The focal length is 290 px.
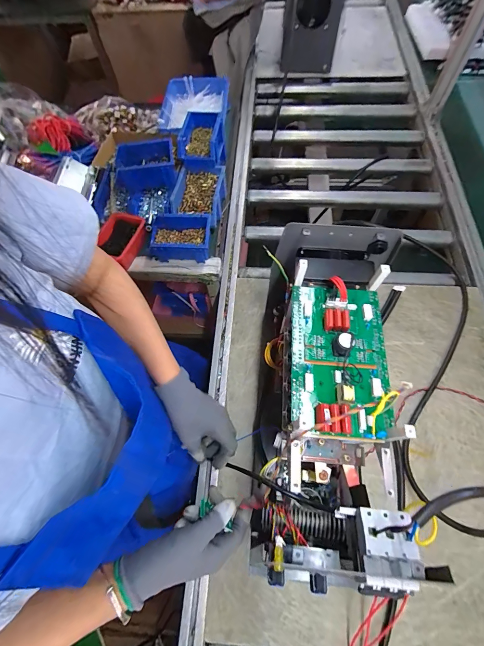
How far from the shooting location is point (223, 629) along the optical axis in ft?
1.570

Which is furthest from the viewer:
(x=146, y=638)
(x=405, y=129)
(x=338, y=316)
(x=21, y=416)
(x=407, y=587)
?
(x=405, y=129)

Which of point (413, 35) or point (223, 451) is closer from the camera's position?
point (223, 451)

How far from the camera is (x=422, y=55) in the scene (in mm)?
1176

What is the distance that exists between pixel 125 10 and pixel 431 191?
5.732 feet

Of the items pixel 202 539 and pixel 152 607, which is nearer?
pixel 202 539

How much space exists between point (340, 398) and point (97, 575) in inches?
13.83

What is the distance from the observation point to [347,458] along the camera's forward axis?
463 mm

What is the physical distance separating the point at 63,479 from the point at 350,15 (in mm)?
2084

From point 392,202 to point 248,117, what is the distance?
62.4cm

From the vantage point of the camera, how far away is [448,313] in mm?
708

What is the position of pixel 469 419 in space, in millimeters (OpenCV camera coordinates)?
(466, 199, 605)

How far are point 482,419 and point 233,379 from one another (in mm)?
520

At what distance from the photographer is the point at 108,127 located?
97.7 centimetres

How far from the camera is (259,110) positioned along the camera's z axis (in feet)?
3.758

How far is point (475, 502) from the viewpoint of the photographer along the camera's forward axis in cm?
54.4

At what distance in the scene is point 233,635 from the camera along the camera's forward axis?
47.7cm

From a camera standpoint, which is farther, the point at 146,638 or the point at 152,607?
the point at 152,607

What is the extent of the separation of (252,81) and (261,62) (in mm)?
72

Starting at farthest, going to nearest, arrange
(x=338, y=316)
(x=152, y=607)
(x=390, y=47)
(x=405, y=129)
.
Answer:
(x=390, y=47), (x=405, y=129), (x=152, y=607), (x=338, y=316)

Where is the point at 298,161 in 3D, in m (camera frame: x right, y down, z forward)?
(0.185, -0.533, 0.973)

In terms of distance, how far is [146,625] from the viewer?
0.808 m

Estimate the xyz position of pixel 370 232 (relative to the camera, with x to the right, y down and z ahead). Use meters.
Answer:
(0.196, -0.137, 0.448)
